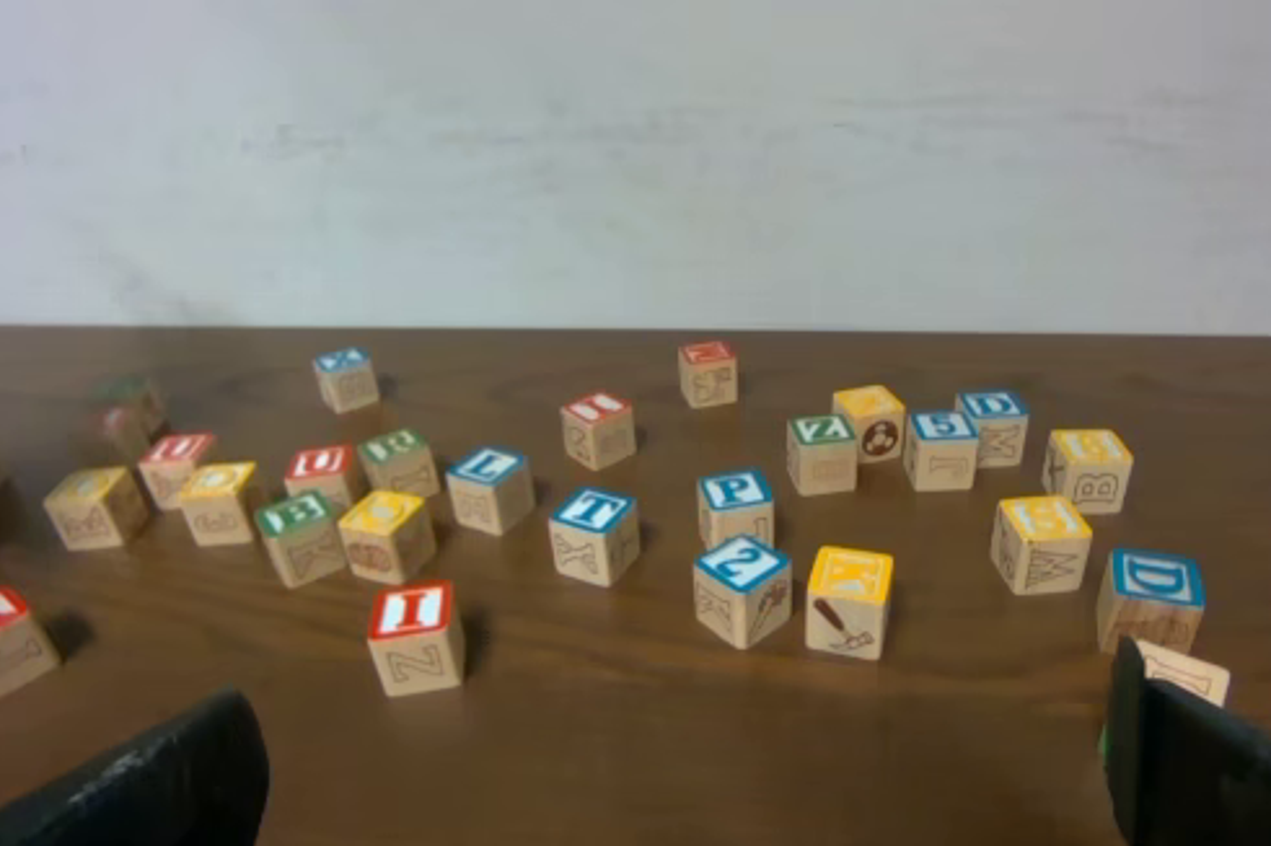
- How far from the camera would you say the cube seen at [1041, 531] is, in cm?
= 35.2
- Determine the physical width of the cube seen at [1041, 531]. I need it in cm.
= 3.9
